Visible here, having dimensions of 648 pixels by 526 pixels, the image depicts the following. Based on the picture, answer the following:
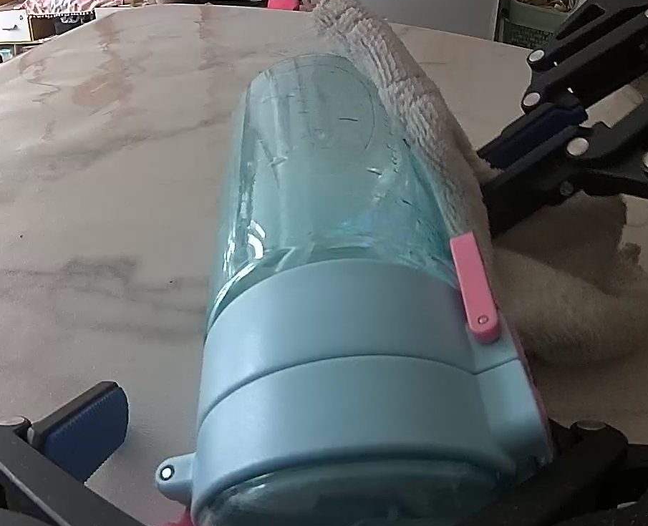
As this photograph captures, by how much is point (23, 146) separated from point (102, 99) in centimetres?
9.1

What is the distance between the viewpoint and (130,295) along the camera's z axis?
0.747ft

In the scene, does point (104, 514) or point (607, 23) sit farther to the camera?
point (607, 23)

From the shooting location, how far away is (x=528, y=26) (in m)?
1.63

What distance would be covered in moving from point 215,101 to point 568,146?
308mm

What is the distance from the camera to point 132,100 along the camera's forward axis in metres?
0.41

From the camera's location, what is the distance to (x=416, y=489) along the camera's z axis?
3.26 inches

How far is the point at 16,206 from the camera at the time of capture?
28.3 centimetres

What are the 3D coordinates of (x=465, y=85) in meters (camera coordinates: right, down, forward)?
(0.138, -0.172, 0.487)

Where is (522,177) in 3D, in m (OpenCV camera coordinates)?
(0.067, -0.029, 0.171)

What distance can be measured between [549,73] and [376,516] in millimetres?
179

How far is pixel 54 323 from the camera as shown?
212 millimetres

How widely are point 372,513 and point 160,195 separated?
24.7cm

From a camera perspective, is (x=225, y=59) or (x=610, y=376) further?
(x=225, y=59)

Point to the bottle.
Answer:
(331, 215)

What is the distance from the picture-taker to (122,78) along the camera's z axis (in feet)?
1.49

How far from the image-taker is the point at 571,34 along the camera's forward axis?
0.19 m

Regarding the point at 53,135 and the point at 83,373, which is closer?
the point at 83,373
